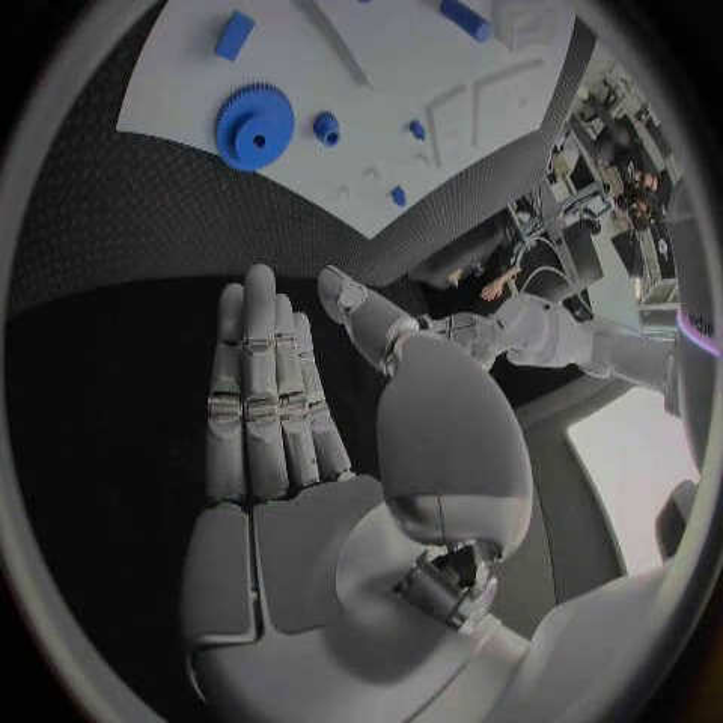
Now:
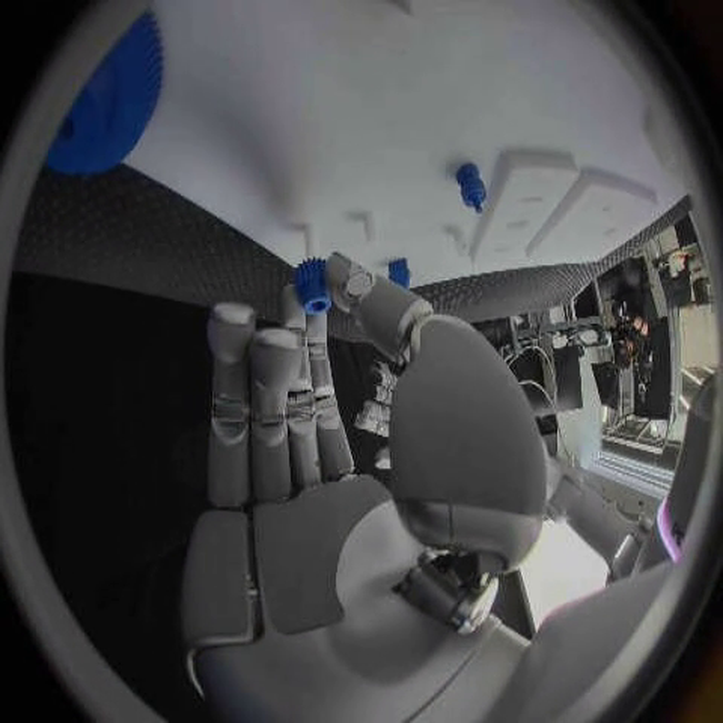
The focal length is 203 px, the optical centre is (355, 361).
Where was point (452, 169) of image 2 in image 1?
[405, 127]
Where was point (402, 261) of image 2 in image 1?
[398, 187]
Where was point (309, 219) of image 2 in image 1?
[344, 181]
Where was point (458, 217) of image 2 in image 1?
[419, 148]
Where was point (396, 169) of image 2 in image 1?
[380, 140]
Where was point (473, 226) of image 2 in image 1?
[430, 148]
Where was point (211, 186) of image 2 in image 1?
[298, 177]
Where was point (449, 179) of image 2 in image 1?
[406, 132]
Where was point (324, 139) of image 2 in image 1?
[348, 141]
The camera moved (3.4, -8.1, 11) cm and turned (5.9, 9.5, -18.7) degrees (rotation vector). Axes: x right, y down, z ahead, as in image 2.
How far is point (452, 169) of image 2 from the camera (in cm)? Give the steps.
In image 1: (405, 127)
Lens distortion: too large to triangulate
Estimated depth ≈ 8.4 cm
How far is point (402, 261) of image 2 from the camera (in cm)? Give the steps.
In image 1: (398, 187)
Lens distortion: too large to triangulate
Estimated depth ≈ 17.9 cm
